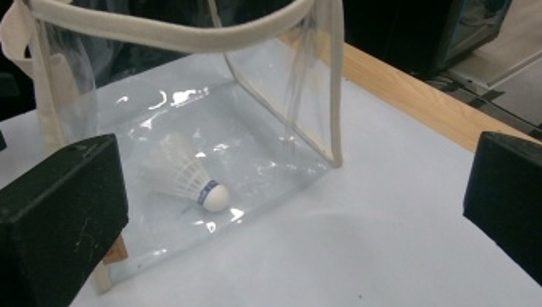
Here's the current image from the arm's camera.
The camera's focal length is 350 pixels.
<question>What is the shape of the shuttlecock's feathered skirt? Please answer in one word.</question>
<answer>Conical</answer>
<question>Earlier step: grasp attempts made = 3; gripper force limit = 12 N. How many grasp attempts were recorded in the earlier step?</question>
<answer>The earlier step recorded 3 grasp attempts.</answer>
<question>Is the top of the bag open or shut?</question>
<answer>The top of the bag is open.</answer>
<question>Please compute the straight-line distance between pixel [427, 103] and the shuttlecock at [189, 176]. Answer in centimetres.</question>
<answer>Approx. 32.7 cm</answer>
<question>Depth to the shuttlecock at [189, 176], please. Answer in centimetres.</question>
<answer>Approx. 34.2 cm</answer>
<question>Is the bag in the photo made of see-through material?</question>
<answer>Yes, the bag is made of see-through material.</answer>
